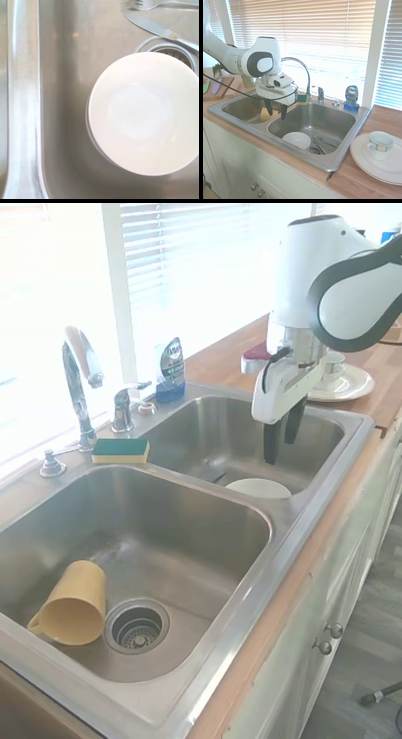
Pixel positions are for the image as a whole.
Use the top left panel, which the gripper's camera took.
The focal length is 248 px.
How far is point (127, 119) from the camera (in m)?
0.351
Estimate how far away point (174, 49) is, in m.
0.452
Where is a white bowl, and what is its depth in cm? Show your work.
Pixel: (149, 114)
Opposite edges: (122, 168), (177, 59)
Size in pixels = sqrt((177 - 122)^2 + (168 - 59)^2) = 122 px
True size: about 16.1 cm
Distance from the camera = focal length * true size / size in pixels = 248 * 16.1 / 122 = 32.7 cm
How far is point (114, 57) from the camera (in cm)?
45.1
